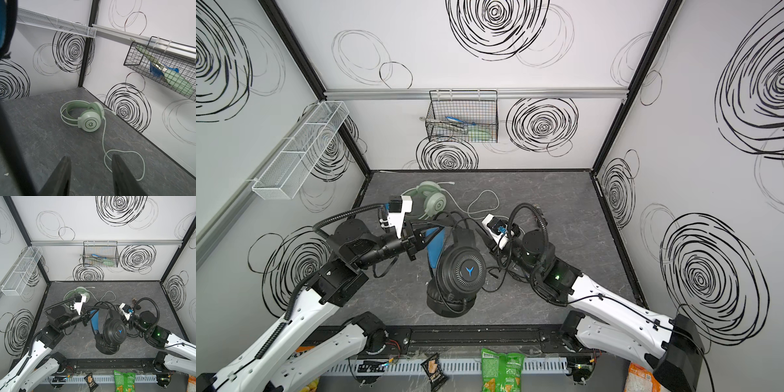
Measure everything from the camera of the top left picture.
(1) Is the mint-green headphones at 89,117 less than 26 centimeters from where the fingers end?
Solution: no
